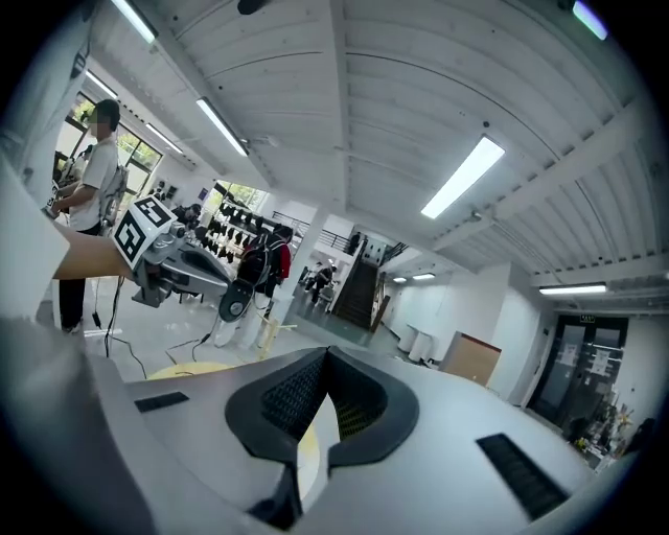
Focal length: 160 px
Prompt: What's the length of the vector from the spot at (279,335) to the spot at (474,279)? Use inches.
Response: 165

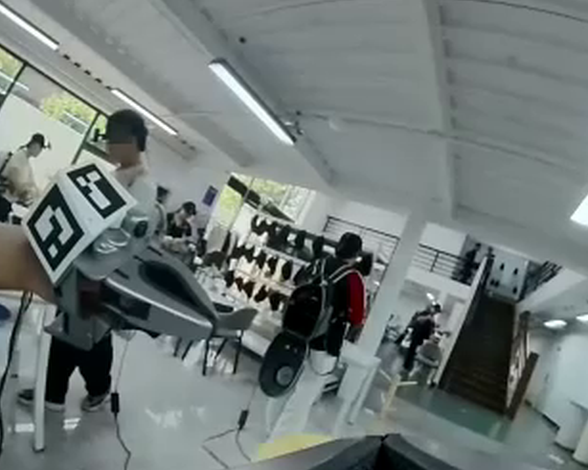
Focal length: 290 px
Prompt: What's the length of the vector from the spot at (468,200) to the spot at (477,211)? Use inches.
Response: 11

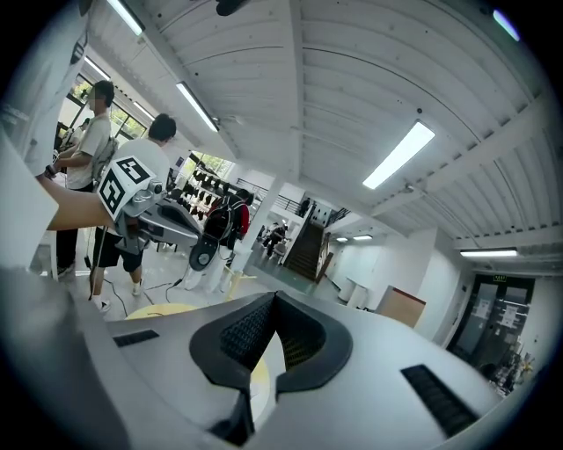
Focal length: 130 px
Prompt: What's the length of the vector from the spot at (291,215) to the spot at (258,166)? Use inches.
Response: 71

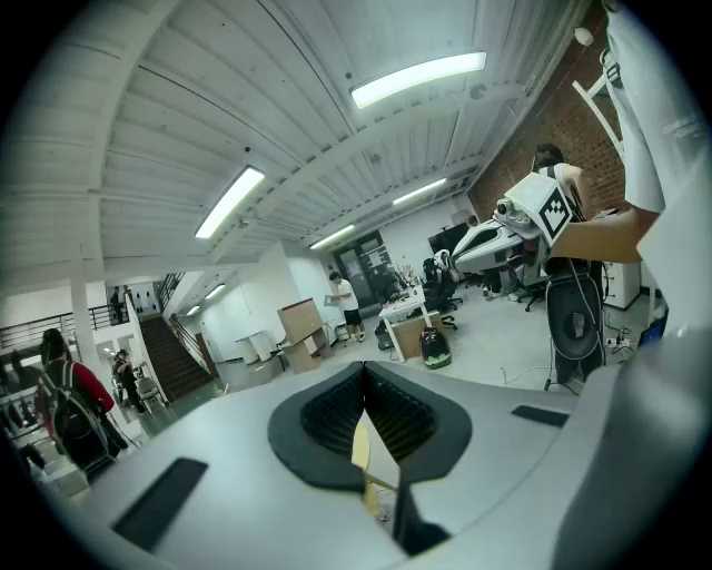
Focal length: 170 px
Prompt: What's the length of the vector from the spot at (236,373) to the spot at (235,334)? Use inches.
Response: 65

